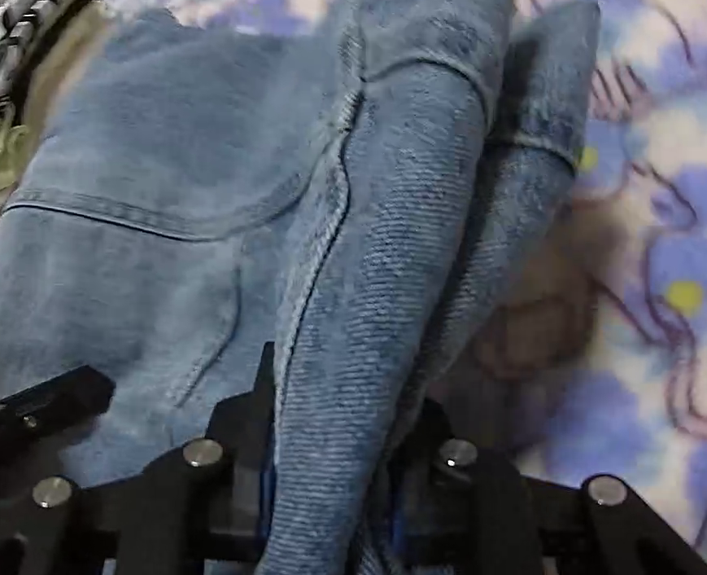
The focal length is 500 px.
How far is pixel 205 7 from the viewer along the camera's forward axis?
1.151 ft

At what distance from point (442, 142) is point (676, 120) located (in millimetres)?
145

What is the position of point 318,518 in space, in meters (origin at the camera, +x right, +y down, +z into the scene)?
(-0.006, 0.041, 0.082)

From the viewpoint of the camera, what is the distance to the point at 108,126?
209mm

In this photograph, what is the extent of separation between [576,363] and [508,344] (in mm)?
26

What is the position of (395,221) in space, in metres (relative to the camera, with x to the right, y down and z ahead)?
(0.008, -0.012, 0.088)

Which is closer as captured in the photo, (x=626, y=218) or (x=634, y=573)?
(x=634, y=573)

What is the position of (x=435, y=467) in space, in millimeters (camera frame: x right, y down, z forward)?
(15, 32, 84)

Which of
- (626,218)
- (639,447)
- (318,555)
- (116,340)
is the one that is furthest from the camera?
(116,340)

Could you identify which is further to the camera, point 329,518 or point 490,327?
point 490,327

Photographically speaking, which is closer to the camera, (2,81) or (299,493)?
(299,493)

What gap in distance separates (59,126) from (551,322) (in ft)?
0.774

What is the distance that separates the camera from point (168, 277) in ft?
0.653

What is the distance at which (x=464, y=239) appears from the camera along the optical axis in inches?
3.83

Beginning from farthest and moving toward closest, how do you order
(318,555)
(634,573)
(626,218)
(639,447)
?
(626,218) → (639,447) → (318,555) → (634,573)

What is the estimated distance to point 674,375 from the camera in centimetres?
14.3

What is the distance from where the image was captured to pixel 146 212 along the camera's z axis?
0.201 m

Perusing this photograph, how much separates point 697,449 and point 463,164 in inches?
5.09

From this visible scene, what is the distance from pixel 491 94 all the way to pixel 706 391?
12.7 cm

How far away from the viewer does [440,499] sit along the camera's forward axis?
80mm

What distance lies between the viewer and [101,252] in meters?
0.195

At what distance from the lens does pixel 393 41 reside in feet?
0.305

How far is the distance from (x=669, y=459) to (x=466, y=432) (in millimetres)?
73
